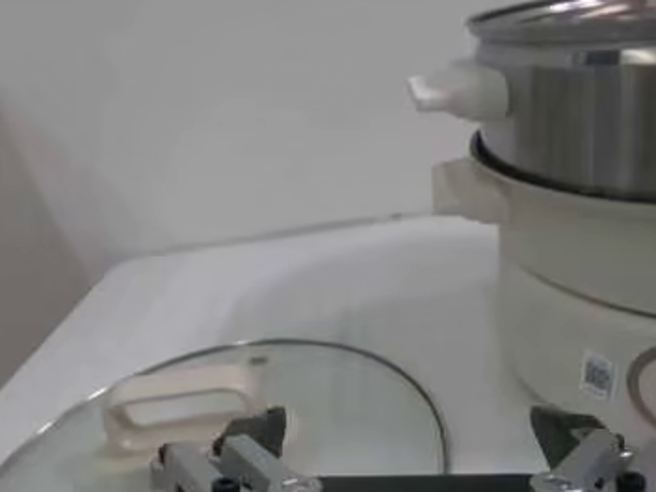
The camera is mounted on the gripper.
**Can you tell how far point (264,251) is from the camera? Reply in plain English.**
Point (264,251) sits about 66.8cm away.

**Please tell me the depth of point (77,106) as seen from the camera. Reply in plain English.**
I'd say 66.7cm.

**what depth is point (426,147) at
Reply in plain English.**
The camera is 66.0cm from point (426,147).

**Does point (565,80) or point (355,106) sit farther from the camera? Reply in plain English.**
Point (355,106) is deeper.

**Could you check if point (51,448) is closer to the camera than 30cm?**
no

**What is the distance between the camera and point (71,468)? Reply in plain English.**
Somewhere near 38.1cm.

